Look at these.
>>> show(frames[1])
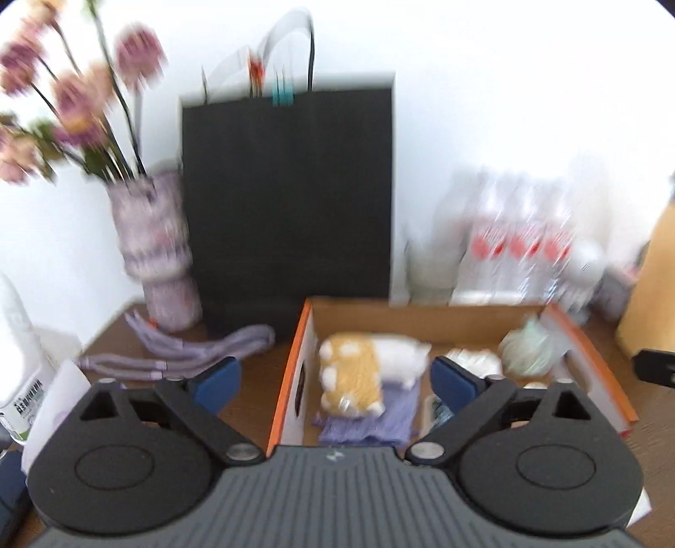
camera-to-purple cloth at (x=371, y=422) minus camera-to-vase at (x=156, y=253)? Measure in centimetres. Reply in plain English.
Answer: -10.1cm, approximately.
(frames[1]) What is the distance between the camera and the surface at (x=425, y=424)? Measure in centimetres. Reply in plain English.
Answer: It's 28.7cm away.
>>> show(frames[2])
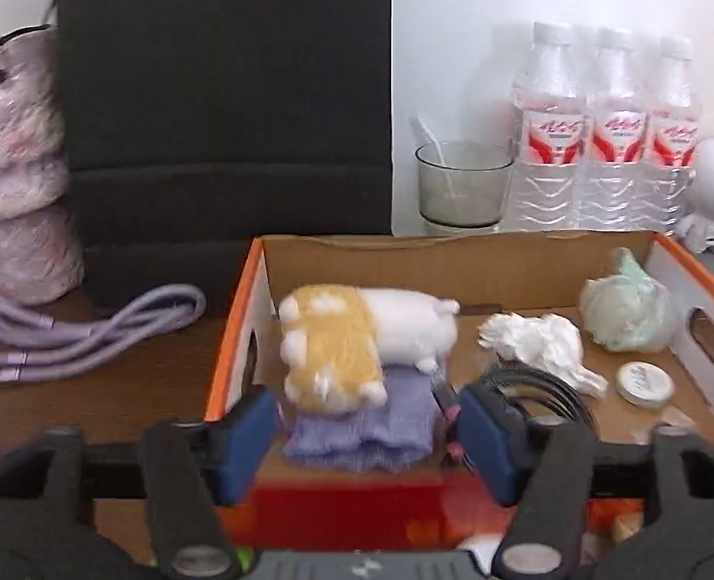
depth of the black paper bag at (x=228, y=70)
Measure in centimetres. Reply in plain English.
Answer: It's roughly 36.1cm from the lens.
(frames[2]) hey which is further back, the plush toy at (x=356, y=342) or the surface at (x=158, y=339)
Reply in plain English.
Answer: It's the surface at (x=158, y=339).
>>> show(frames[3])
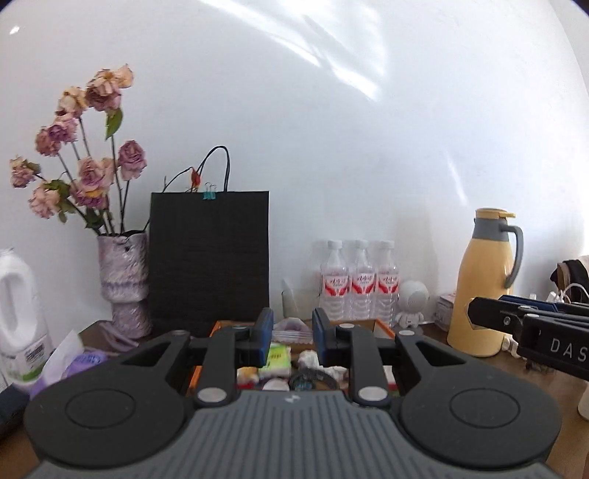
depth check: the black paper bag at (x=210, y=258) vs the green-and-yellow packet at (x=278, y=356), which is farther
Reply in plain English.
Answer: the black paper bag
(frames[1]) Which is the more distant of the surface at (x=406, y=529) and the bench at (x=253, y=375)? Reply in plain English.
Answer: The bench at (x=253, y=375) is deeper.
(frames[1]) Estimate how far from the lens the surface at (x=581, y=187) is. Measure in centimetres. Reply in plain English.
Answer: The depth is 38.9cm.
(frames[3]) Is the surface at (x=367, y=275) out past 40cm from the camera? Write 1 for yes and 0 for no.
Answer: 1
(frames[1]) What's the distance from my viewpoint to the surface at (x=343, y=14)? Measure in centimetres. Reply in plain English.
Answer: Roughly 31.1cm from the viewpoint.
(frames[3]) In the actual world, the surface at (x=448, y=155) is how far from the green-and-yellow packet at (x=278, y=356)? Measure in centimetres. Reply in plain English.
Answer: 63.8cm
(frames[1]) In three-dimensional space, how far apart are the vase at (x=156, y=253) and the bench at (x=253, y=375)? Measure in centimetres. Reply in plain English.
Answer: About 20.9cm, straight-line.
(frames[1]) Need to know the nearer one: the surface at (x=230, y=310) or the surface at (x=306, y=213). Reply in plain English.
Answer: The surface at (x=306, y=213) sits closer.
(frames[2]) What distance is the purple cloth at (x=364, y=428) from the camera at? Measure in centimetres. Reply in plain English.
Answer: It's about 30.9cm away.
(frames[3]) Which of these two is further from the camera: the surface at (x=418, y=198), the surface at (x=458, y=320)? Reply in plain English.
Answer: The surface at (x=418, y=198) is further away.
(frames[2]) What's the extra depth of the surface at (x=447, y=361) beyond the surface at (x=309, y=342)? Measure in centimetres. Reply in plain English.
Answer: by 7.3cm
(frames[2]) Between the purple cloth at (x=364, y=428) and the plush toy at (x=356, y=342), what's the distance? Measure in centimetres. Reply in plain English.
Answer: I get 5.0cm.
